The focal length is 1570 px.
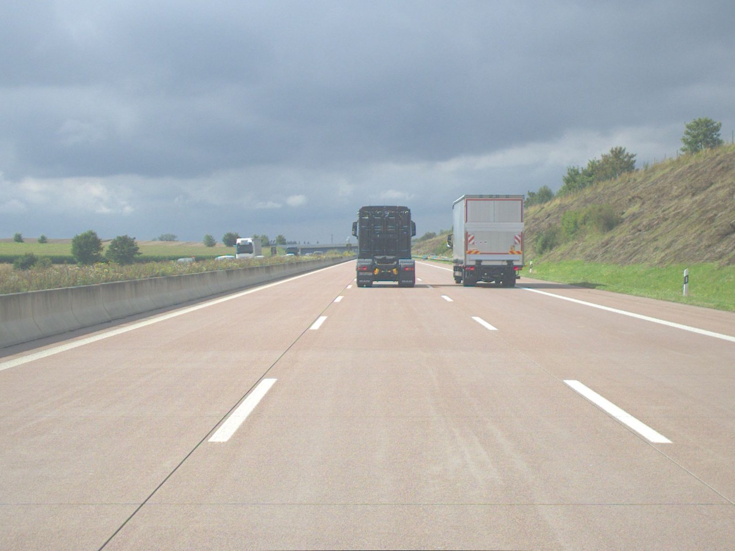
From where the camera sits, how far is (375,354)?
22.8 m

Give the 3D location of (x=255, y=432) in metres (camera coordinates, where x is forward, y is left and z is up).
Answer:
(13.11, 0.93, -1.30)

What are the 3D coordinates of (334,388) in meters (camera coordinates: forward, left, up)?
(17.25, 0.36, -1.23)

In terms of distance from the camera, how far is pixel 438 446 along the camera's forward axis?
39.5 feet

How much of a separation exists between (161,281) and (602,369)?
22.8 m

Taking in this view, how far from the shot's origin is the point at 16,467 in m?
11.1

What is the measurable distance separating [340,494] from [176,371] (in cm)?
976

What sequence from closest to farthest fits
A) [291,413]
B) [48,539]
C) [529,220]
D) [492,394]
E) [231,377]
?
1. [48,539]
2. [291,413]
3. [492,394]
4. [231,377]
5. [529,220]

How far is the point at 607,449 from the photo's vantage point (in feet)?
39.5

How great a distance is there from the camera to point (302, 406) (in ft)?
50.0

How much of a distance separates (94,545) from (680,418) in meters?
7.34

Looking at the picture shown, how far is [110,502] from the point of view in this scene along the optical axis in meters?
9.57

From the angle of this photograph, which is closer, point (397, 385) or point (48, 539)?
point (48, 539)

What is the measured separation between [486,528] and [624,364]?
41.0ft

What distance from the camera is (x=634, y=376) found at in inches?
747

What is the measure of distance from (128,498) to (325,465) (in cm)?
190

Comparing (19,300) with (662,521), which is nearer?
(662,521)

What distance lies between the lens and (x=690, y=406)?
15287mm

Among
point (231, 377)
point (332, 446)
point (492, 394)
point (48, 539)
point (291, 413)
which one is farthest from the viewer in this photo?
point (231, 377)

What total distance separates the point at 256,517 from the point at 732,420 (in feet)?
21.6

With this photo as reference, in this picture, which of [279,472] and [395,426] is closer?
[279,472]

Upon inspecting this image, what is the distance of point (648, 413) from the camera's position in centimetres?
1477

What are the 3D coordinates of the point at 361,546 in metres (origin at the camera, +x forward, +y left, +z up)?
(8.10, 0.03, -1.38)
